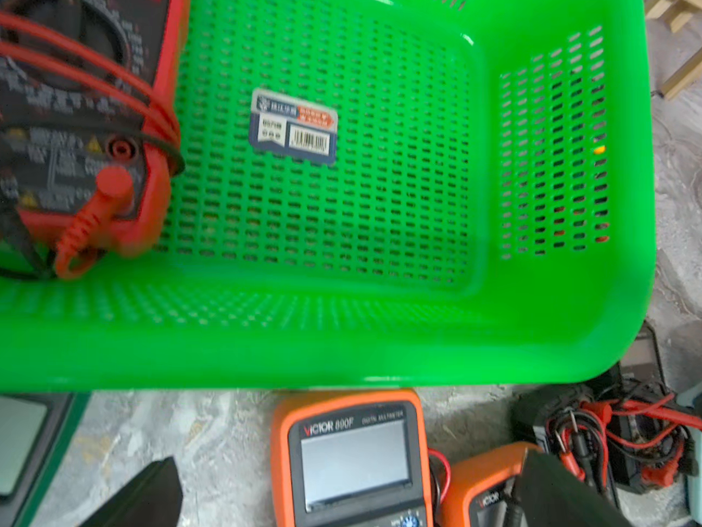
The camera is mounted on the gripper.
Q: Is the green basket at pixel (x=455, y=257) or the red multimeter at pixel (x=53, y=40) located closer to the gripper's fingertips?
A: The red multimeter.
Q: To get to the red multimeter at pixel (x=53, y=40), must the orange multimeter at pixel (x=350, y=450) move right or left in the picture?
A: Left.
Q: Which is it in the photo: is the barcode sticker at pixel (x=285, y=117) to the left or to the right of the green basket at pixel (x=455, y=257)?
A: Left.
